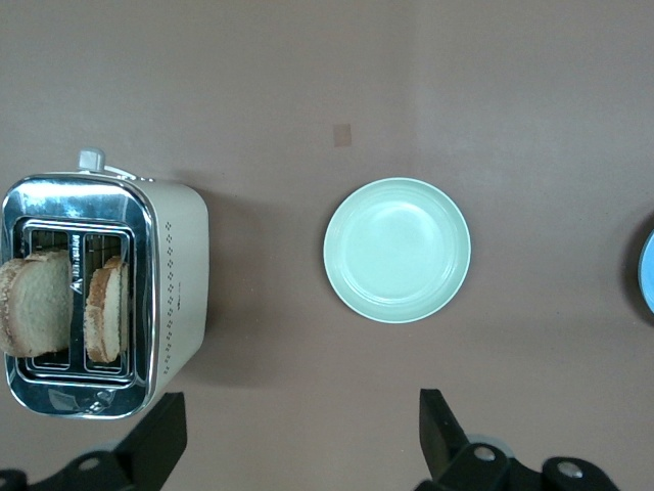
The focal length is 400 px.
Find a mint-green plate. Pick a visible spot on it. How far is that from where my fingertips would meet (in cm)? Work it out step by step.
Where the fingertips would meet: at (305, 399), depth ≈ 16.4 cm
Mint-green plate: at (398, 250), depth ≈ 55.0 cm
Ahead = object depth − fingertip depth = 55.0 − 16.4 = 38.6 cm
Right of the fingertips ≈ 10.4 cm
Down from the fingertips ≈ -6.2 cm
Distance = √(ahead² + right² + down²) = √(38.6² + 10.4² + (-6.2)²) = 40.5 cm
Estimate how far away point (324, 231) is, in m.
0.556
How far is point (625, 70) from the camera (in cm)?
52.6
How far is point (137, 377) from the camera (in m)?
0.401
